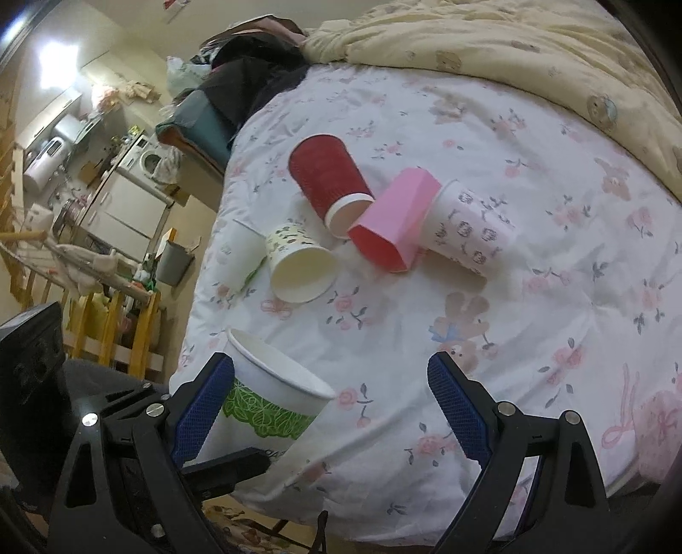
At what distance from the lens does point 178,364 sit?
0.314 metres

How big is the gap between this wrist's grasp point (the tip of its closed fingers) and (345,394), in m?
0.112

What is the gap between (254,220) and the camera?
404 millimetres

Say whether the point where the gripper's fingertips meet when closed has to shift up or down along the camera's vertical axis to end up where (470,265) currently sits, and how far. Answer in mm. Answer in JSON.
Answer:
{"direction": "up", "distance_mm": 51}

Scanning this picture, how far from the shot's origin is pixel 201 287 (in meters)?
0.379

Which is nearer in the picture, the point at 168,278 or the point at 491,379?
the point at 491,379

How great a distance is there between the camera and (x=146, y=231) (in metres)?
2.099

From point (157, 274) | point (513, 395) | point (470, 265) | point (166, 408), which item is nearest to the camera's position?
point (166, 408)

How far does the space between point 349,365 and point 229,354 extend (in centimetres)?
14.4

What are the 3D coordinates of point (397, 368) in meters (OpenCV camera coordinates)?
(0.057, 0.072, 0.210)

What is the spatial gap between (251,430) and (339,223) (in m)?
0.210

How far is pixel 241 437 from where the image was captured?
10.7 centimetres

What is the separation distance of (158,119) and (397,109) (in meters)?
3.183

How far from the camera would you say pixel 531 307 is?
0.548 ft

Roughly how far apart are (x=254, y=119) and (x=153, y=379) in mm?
1524

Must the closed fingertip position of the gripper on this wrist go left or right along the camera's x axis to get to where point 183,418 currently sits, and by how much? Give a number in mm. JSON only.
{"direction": "left", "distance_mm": 48}

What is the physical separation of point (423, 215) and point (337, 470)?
23.3cm

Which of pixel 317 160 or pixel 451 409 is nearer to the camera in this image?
pixel 451 409

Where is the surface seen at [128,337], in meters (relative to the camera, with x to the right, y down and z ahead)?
(-1.586, 0.425, 1.583)

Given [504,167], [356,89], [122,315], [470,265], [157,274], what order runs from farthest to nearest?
[122,315], [157,274], [356,89], [504,167], [470,265]

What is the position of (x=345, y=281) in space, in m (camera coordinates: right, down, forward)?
(0.016, -0.002, 0.280)

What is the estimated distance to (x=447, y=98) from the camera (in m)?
0.314

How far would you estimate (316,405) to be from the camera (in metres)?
0.118

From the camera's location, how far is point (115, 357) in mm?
1145

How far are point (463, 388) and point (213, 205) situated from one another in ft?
3.739

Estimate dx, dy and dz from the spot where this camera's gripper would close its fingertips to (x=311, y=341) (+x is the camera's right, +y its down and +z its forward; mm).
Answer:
(-20, 23, 136)

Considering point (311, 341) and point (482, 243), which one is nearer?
point (482, 243)
